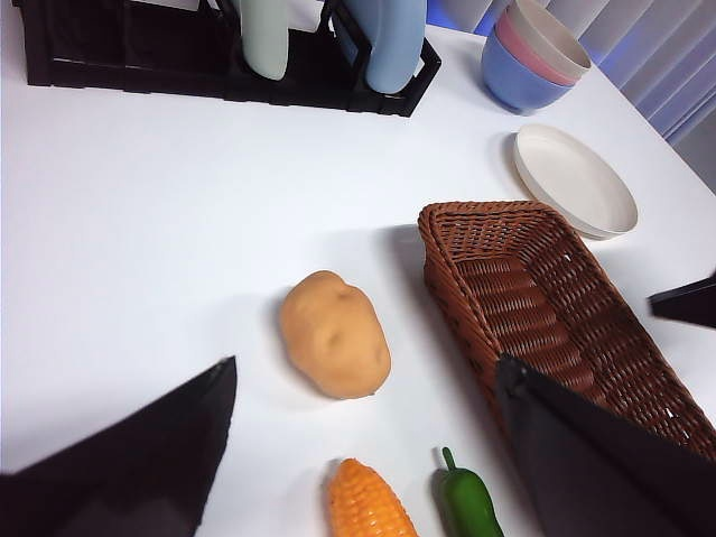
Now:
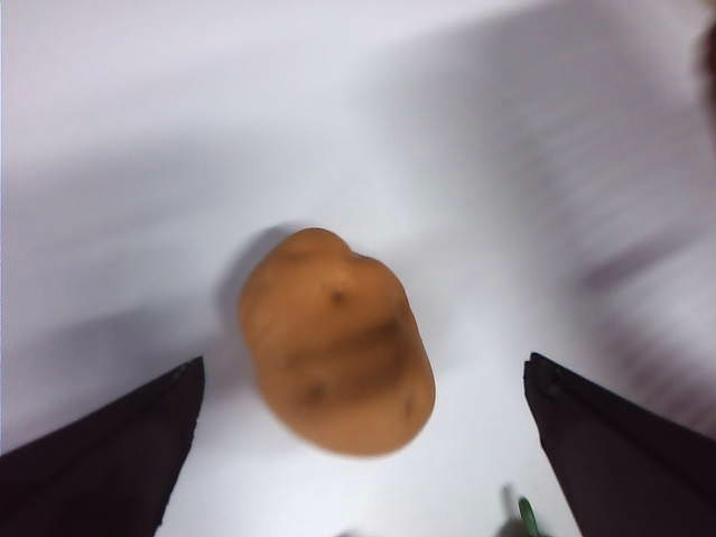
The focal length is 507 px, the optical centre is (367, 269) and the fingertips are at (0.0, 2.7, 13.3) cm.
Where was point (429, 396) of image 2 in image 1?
[388, 358]
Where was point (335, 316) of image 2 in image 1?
[339, 304]
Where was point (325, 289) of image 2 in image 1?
[334, 291]
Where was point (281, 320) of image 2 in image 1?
[313, 303]
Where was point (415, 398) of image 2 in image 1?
[380, 353]
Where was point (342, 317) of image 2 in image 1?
[343, 305]
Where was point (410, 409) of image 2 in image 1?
[378, 358]
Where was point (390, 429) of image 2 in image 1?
[368, 365]
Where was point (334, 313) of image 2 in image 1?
[339, 302]
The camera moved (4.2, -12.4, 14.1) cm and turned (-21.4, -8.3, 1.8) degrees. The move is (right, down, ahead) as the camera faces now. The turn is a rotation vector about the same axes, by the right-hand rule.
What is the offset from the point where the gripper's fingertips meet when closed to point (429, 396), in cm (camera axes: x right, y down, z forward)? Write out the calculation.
Same point in image 1: (388, 358)
Lens distortion: small
Without the rotation = (388, 358) rotated by (21.4, 8.3, -1.8) degrees = (464, 164)
Disparity in y = 164 - 396 = -232 px
Pixels from centre = 164 - 269 = -105 px
Depth = (focal length * move down - pixels from centre * move ahead) / disparity = (507 * (-12.4) - (-105) * 14.1) / (-232) = (-6286.8 - (-1480.5)) / (-232) = -4806.3 / (-232) = 20.7 cm
Right of the camera = (x - centre x) * depth / focal length = (429 - 367) * 20.7 / 507 = 2.5 cm
Down from the camera = (y - centre y) * depth / focal length = (396 - 269) * 20.7 / 507 = 5.2 cm
Offset = (right, down, depth) - fingertips = (2.5, 5.2, 20.7) - (0.0, 2.7, 13.3) = (2.5, 2.5, 7.4) cm
If I closed now, would that point be between the fingertips? no
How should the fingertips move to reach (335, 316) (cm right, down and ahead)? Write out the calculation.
Same point in image 1: (339, 304)
Lens distortion: small
Without the rotation = (339, 304) rotated by (21.4, 8.3, -1.8) degrees = (412, 109)
Disparity in y = 109 - 316 = -207 px
Pixels from centre = 109 - 269 = -160 px
Depth = (focal length * move down - pixels from centre * move ahead) / disparity = (507 * (-12.4) - (-160) * 14.1) / (-207) = (-6286.8 - (-2256)) / (-207) = -4030.8 / (-207) = 19.5 cm
Right of the camera = (x - centre x) * depth / focal length = (335 - 367) * 19.5 / 507 = -1.2 cm
Down from the camera = (y - centre y) * depth / focal length = (316 - 269) * 19.5 / 507 = 1.8 cm
Offset = (right, down, depth) - fingertips = (-1.2, 1.8, 19.5) - (0.0, 2.7, 13.3) = (-1.2, -0.9, 6.2) cm
If I closed now, would that point be between the fingertips? no
